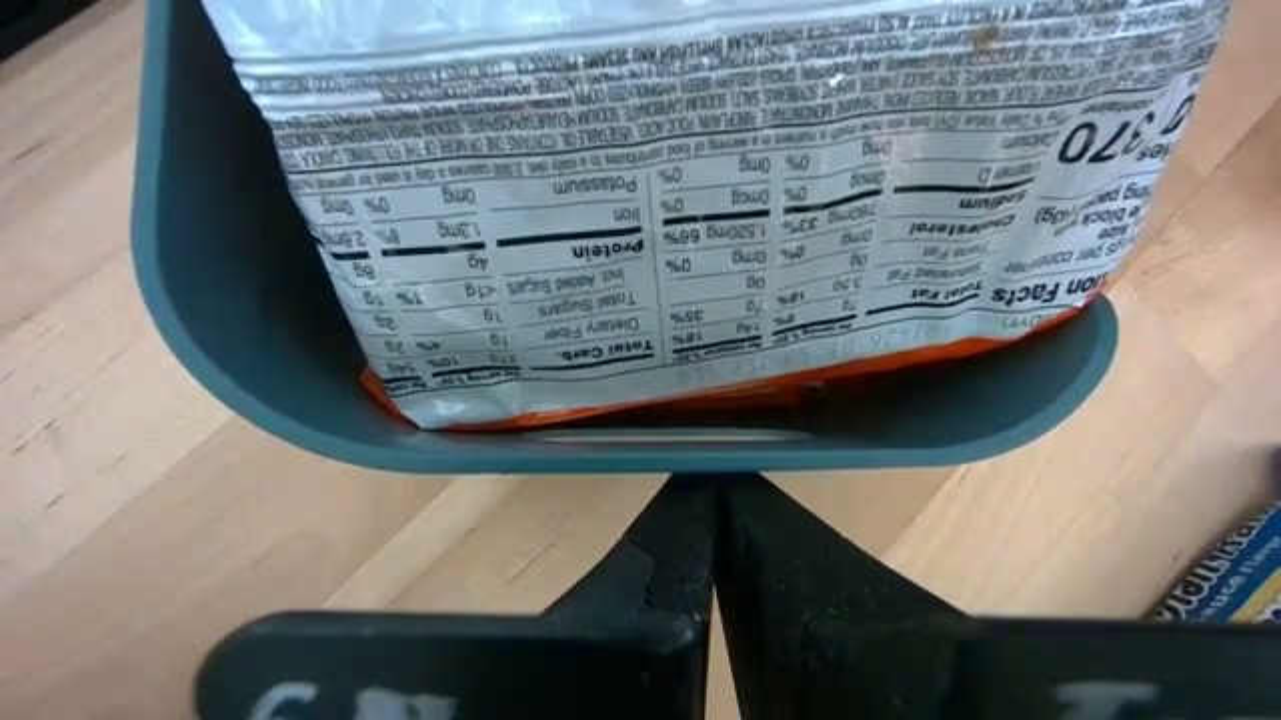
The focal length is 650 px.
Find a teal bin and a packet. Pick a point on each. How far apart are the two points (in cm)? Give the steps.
Teal bin: at (233, 281), depth ≈ 9.2 cm
Packet: at (669, 201), depth ≈ 8.0 cm
Offset across the image ≈ 6.2 cm
Depth offset = 9.2 - 8.0 = 1.2 cm
Distance = sqrt(offset across the image^2 + depth offset^2) = sqrt(6.2^2 + 1.2^2) = 6.3 cm
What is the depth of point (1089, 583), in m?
0.18
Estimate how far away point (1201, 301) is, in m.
0.20
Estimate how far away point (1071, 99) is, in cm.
7.8
